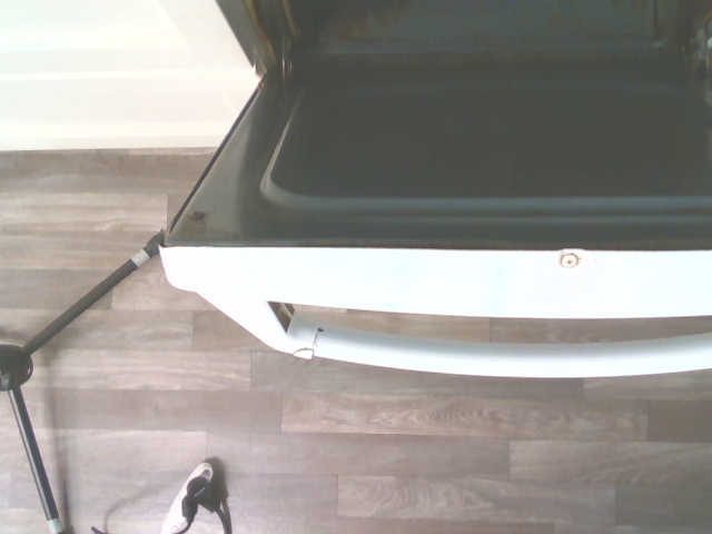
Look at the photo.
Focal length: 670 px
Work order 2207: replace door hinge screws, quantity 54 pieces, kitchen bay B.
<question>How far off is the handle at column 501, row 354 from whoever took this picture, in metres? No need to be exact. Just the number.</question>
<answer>0.45</answer>
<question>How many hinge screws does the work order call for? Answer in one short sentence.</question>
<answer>The work order calls for 54 pieces.</answer>
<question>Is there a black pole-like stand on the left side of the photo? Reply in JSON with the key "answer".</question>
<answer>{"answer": "yes"}</answer>
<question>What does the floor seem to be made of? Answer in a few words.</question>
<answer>Wood or wood-look planks</answer>
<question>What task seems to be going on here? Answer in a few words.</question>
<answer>Opening or closing an oven door</answer>
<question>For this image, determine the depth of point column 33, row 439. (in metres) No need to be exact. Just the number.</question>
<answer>1.06</answer>
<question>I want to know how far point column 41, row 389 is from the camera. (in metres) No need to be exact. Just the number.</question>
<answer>1.11</answer>
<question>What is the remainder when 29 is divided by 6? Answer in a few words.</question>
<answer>The remainder is 5</answer>
